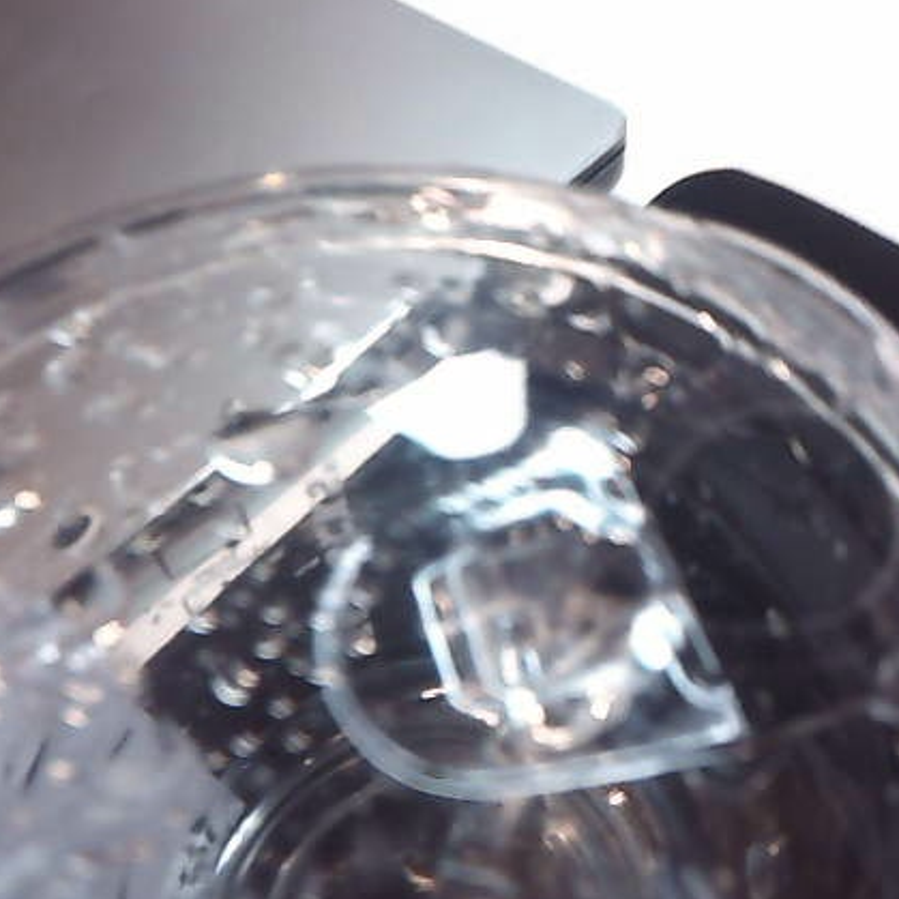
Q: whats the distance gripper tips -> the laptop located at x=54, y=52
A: 0.252 m
